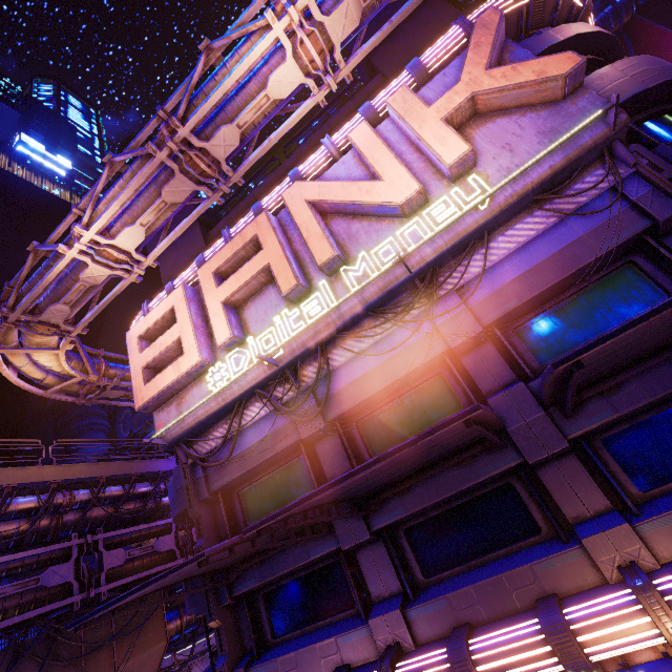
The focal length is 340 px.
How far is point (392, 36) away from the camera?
15.3 metres

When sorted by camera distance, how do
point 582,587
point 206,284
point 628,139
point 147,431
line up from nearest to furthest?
point 582,587 → point 628,139 → point 206,284 → point 147,431

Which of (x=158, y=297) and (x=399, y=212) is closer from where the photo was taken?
(x=399, y=212)

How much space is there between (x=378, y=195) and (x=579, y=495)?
827cm

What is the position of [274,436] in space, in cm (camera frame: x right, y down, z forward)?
(-194, 316, 1059)

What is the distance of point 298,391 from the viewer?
33.7ft

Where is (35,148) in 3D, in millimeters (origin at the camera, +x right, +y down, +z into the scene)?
(-62336, -38838, 69625)

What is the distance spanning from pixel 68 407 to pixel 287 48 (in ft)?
198

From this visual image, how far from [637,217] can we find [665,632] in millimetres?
7684

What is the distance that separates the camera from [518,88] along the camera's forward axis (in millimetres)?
7812

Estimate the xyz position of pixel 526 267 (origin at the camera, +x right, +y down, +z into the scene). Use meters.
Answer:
(4.70, -1.70, 8.28)

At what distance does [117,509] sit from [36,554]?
11.3ft

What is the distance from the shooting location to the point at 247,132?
11547 mm

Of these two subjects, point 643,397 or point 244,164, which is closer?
point 643,397

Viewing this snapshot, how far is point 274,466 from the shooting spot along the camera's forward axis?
35.8ft

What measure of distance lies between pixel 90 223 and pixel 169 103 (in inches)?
195

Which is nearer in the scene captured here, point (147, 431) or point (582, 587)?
point (582, 587)

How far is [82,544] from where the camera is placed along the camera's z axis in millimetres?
15695

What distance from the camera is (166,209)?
12578mm

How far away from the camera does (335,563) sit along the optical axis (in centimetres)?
938

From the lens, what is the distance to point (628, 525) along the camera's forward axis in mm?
6176

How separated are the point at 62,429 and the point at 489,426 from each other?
61708 millimetres

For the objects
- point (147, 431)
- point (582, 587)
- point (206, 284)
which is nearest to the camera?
point (582, 587)
